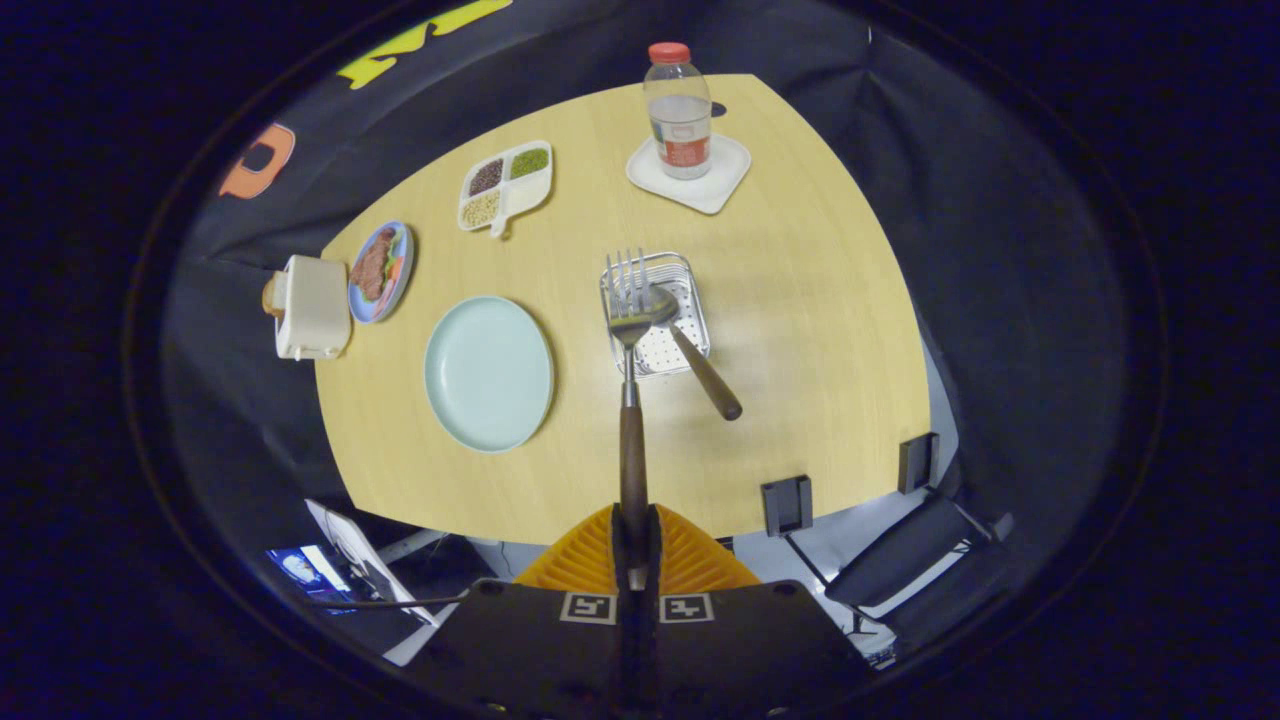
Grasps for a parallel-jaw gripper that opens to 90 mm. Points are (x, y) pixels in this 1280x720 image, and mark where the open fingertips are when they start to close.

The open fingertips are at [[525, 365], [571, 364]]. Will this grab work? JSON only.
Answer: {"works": true}

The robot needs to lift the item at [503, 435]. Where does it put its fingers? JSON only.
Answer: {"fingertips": [[521, 394], [565, 396]]}

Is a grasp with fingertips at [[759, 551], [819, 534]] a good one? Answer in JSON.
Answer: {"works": false, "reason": "misses"}

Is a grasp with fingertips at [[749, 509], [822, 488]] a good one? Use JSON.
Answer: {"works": true}

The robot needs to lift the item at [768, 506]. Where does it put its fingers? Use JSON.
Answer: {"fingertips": [[754, 514], [818, 499]]}

